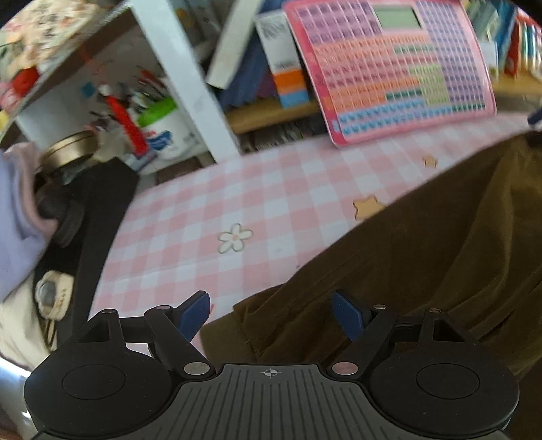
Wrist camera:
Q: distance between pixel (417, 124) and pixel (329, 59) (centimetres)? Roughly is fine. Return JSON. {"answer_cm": 15}
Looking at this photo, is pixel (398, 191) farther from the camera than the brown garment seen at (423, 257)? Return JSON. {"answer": true}
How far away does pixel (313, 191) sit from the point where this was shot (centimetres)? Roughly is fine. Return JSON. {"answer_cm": 27}
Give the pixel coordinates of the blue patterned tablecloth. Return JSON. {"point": null}
